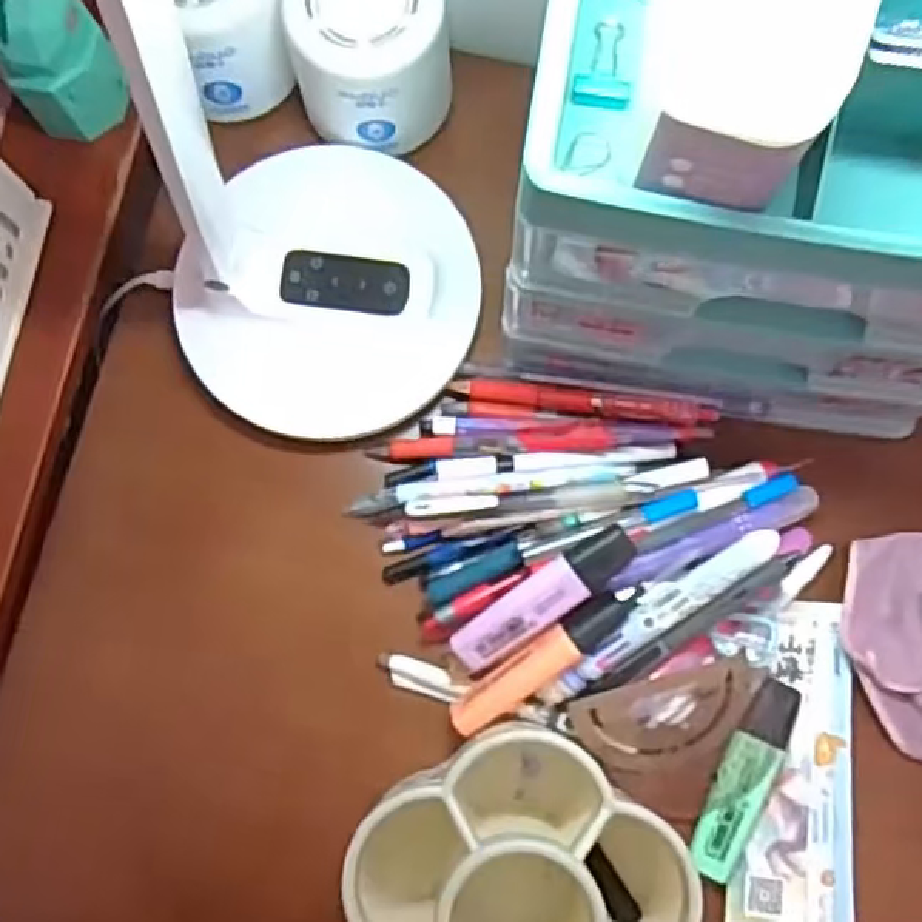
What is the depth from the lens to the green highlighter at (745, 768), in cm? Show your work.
Opposite edges: (785, 684), (702, 876)
Real span parallel to the image plane ≈ 10.7 cm
Span in pixels = sqrt((785 - 702)^2 + (876 - 684)^2) = 209 px
Focal length ≈ 970 px
Distance = focal length * real span / span in pixels = 970 * 10.7 / 209 = 49.7 cm
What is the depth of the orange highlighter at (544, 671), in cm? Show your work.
Opposite edges: (454, 728), (637, 589)
Real span parallel to the image plane ≈ 11.9 cm
Span in pixels = sqrt((637 - 454)^2 + (728 - 589)^2) = 230 px
Distance = focal length * real span / span in pixels = 970 * 11.9 / 230 = 50.2 cm
